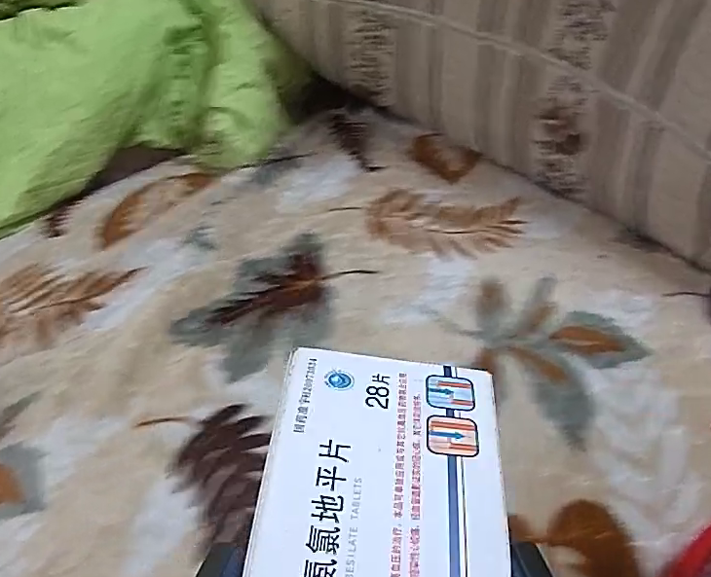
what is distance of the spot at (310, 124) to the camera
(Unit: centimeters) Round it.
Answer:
about 77 centimeters
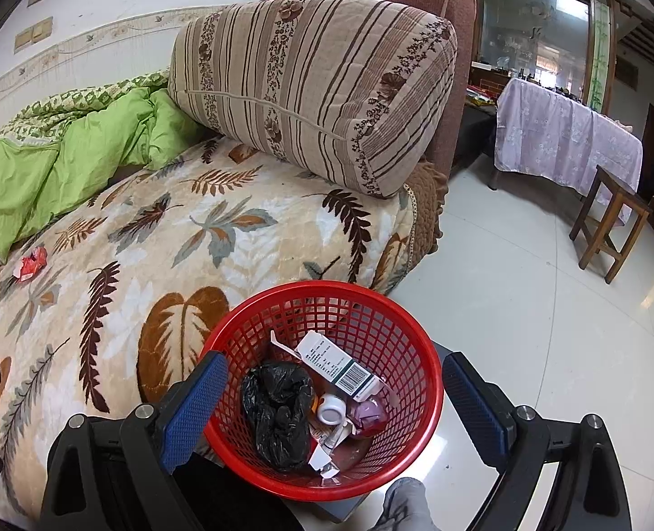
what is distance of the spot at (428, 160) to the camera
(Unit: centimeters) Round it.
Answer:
about 61 centimeters
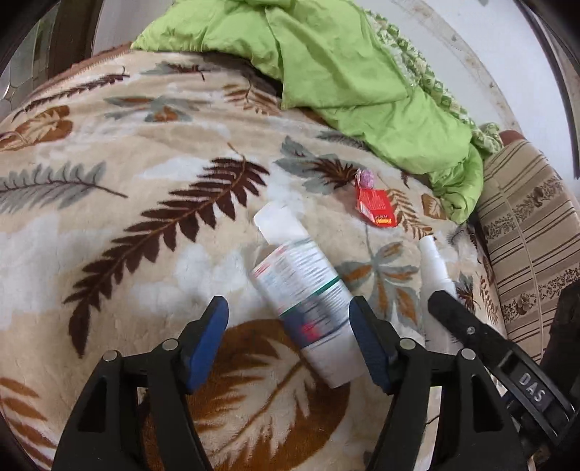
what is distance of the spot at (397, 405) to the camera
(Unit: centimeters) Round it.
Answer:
about 5 centimeters
